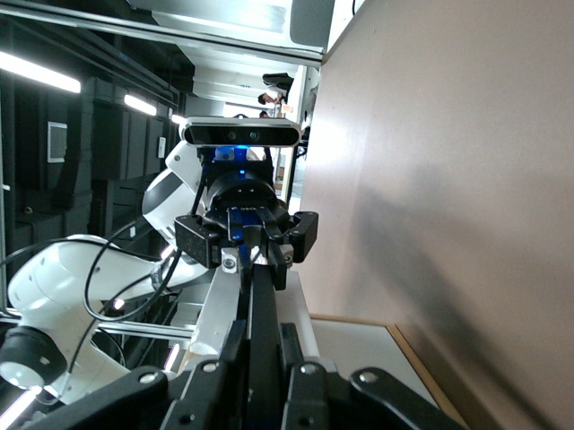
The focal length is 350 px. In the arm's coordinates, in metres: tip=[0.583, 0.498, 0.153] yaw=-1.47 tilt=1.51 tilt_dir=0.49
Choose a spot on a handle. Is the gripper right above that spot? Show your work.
Handle: at (261, 300)
Spot straight below the gripper: (561, 370)
Error right in the picture ≈ 0.012 m, ignoring height (the point only appears left of the landing spot because of the viewpoint)
Error up in the picture ≈ 0.016 m
Picture right, in the arm's axes = (cos(yaw), sin(yaw)) = (cos(-1.47), sin(-1.47)) = (0.101, -0.995)
Picture up, in the arm's axes = (-sin(yaw), cos(yaw)) = (0.995, 0.101)
Move = error right × picture right + error up × picture up = 0.012 × (0.101, -0.995) + 0.016 × (0.995, 0.101) = (0.017, -0.010) m
Target = tip + move = (0.583, 0.498) + (0.017, -0.010) = (0.600, 0.488) m
Length of the move = √(0.017² + (-0.010)²) = 0.01972 m
Lined up (within 0.02 m)? 0.01972 < 0.02, so yes
